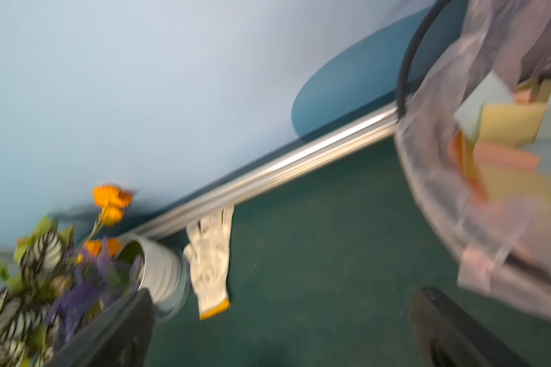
Question: The yellow sticky note at (508,123): left or right of the hand?
Answer: Right.

Question: How far must you still advance to be level with the yellow sticky note at (508,123)?
Answer: Roughly 0.187 metres.

